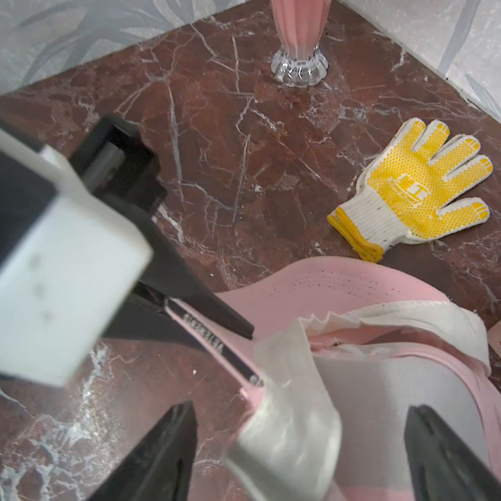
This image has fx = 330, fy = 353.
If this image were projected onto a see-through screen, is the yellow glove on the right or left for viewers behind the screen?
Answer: left
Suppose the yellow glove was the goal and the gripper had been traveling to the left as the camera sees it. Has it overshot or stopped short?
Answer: overshot
